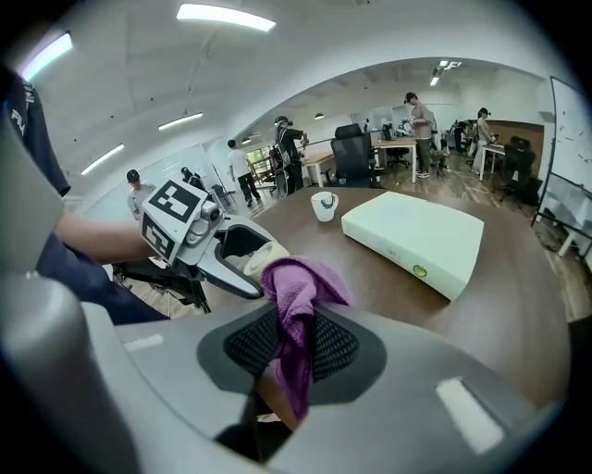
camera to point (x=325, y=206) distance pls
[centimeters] about 47.4 centimeters
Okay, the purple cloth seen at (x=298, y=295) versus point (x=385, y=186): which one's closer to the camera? the purple cloth seen at (x=298, y=295)
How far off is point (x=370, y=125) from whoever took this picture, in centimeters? about 360.6 centimeters
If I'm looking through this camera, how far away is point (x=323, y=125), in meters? about 4.245 meters
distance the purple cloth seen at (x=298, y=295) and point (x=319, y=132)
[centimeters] about 568.9 centimeters
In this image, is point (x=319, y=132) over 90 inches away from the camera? yes
